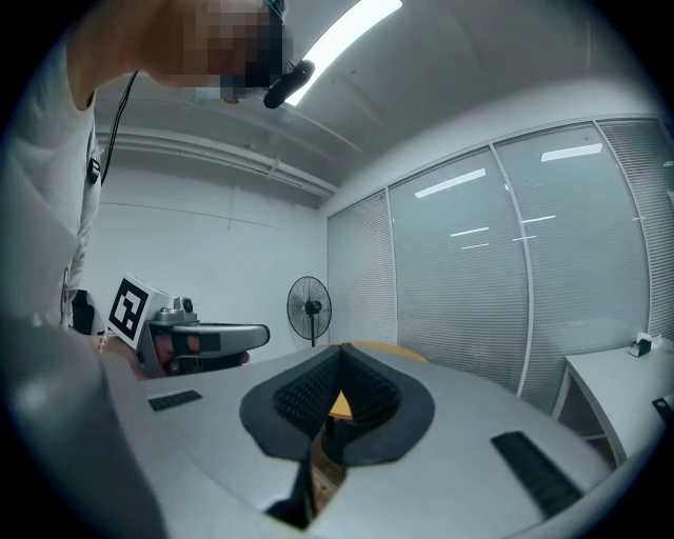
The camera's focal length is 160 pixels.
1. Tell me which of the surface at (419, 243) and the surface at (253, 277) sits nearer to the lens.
the surface at (419, 243)
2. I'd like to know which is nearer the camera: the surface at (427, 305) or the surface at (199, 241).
the surface at (427, 305)
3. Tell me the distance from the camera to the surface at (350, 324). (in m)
1.87 m
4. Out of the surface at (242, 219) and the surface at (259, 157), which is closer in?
the surface at (259, 157)
